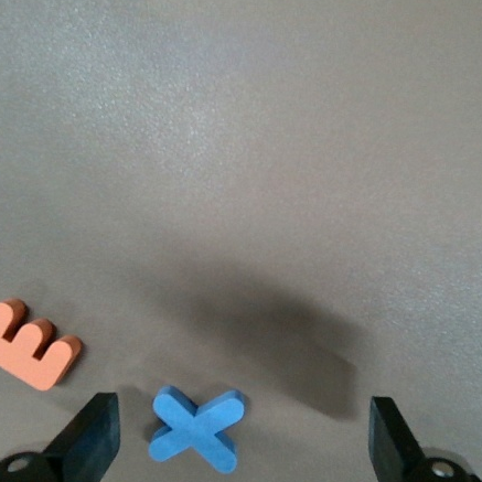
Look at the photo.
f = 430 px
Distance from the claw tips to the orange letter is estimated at 8.4 cm.
